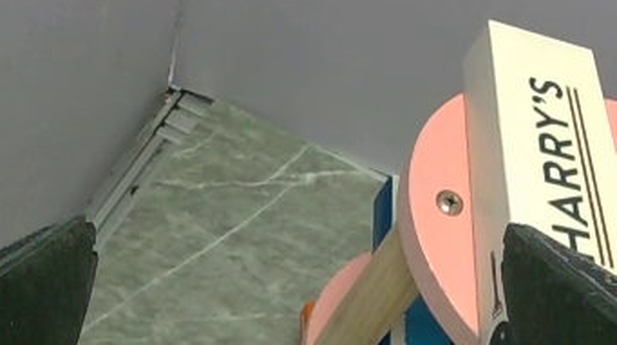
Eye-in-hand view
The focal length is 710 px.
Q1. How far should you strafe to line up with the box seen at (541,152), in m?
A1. 0.094 m right to line up with the box seen at (541,152).

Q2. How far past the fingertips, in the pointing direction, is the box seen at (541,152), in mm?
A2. Roughly 106 mm.

